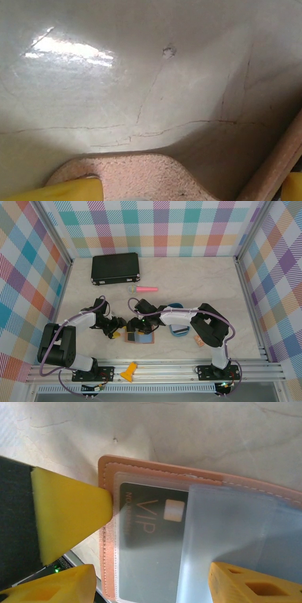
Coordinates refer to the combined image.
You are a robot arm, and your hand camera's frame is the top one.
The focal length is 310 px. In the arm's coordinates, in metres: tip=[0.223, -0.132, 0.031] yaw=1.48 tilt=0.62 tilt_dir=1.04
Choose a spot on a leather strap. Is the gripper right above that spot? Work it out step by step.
Leather strap: pixel (163, 186)
Where the gripper would land: (161, 152)
Gap right in the picture ≈ -0.003 m
Gap up in the picture ≈ -0.014 m
Picture right, in the arm's axes = (cos(yaw), sin(yaw)) = (cos(1.48), sin(1.48)) = (0.091, 0.996)
Picture up, in the arm's axes = (-sin(yaw), cos(yaw)) = (-0.996, 0.091)
Move = gap right × picture right + gap up × picture up = -0.003 × (0.091, 0.996) + (-0.014) × (-0.996, 0.091) = (0.014, -0.004) m
New position = tip + move = (0.223, -0.132) + (0.014, -0.004) = (0.237, -0.136) m
Length of the move = √(0.014² + (-0.004)²) = 0.015 m
Lined up (within 0.02 m)? 0.015 < 0.02, so yes
